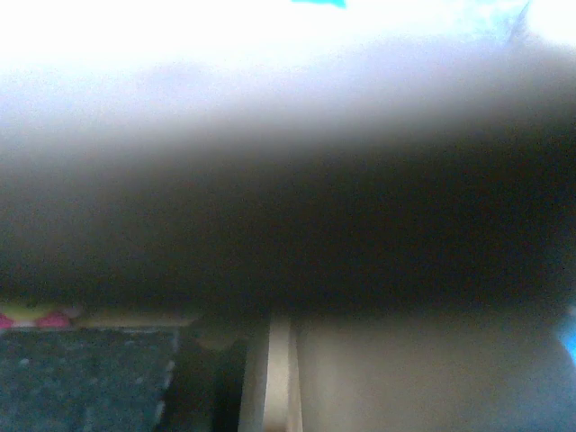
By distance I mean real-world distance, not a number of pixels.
The vector from pixel <32, 416> to pixel <88, 355> has a length of 0.2 inches.
Pixel <32, 416> has a depth from the camera of 1.1 inches.
Relative to the camera, pixel <89, 408> sits at a depth of 1.2 inches.
distance from pixel <89, 408> to pixel <38, 371> is roughly 0.2 inches
The range offset of pixel <463, 41> beyond pixel <38, 371> is 10.6 inches.
The depth at pixel <187, 402> is 1.2 inches.
The estimated depth of pixel <110, 357> from the camera is 1.3 inches.
